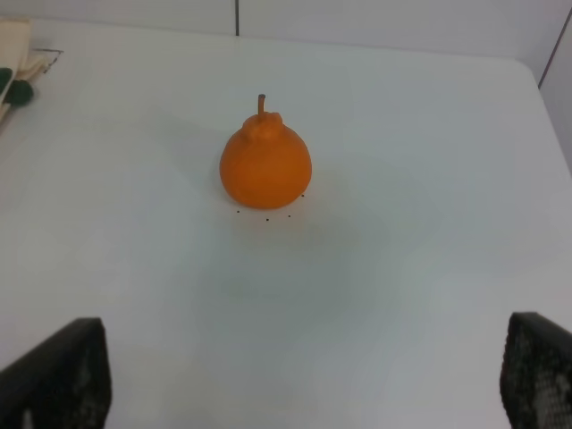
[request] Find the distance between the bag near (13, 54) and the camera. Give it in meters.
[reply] Approximately 0.596 m
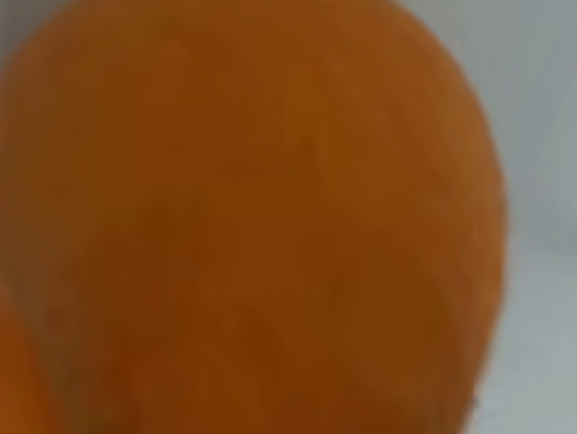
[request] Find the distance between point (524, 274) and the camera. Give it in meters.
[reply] Approximately 0.165 m
